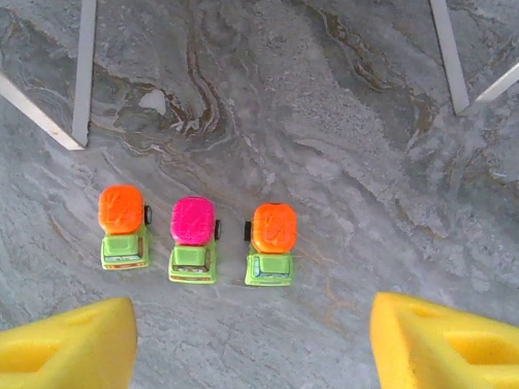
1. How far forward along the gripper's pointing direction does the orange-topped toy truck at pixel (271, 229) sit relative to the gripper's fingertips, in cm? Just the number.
12.8
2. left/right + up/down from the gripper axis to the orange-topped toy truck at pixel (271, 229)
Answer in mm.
right by 13 / down by 65
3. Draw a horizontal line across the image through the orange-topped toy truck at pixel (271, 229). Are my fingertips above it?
no
